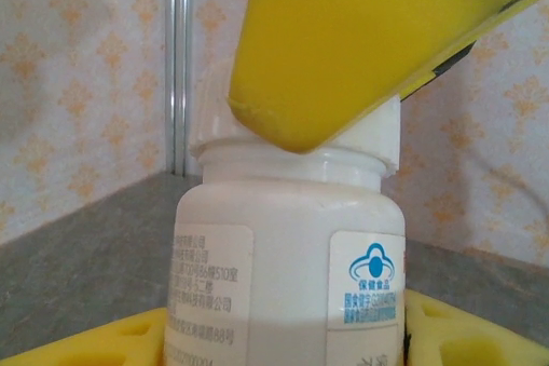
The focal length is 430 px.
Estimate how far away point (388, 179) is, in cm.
67.3
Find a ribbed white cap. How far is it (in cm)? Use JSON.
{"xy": [372, 136], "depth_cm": 7.0}
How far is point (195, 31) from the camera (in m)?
0.733
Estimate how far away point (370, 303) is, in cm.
6.3
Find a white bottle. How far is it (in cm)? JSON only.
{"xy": [286, 328], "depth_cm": 5.9}
